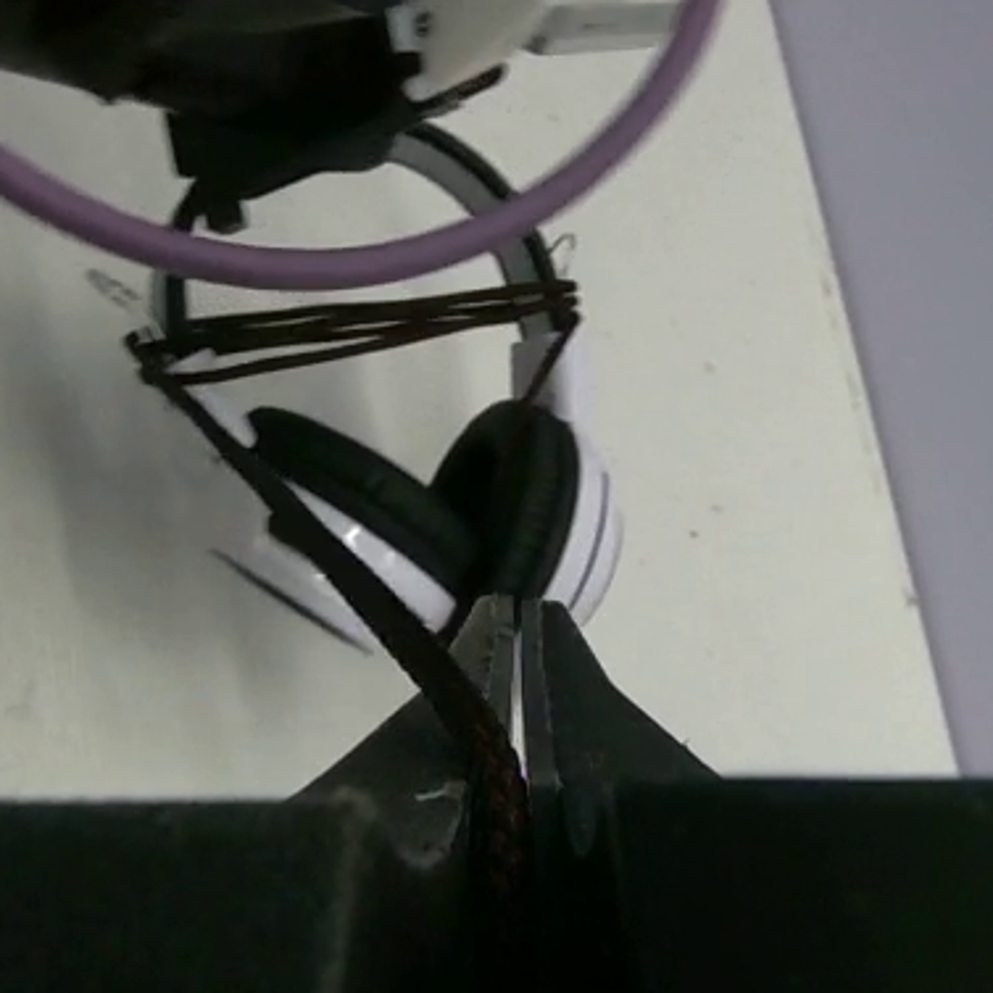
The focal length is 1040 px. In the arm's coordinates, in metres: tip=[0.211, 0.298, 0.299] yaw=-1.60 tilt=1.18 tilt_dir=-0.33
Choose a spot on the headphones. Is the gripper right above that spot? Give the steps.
Headphones: pixel (514, 517)
Where the gripper would land: (26, 656)
Gap right in the picture ≈ 0.115 m
Gap up in the picture ≈ 0.043 m
Picture right, in the arm's axes = (cos(yaw), sin(yaw)) = (cos(-1.60), sin(-1.60)) = (-0.029, -1.000)
Picture up, in the arm's axes = (-sin(yaw), cos(yaw)) = (1.000, -0.029)
Move = gap right × picture right + gap up × picture up = 0.115 × (-0.029, -1.000) + 0.043 × (1.000, -0.029) = (0.040, -0.116) m
New position = tip + move = (0.211, 0.298) + (0.040, -0.116) = (0.251, 0.182) m
Distance to move = √(0.040² + (-0.116)²) = 0.123 m
Lined up (within 0.02 m)? 0.123 ≥ 0.02, so no
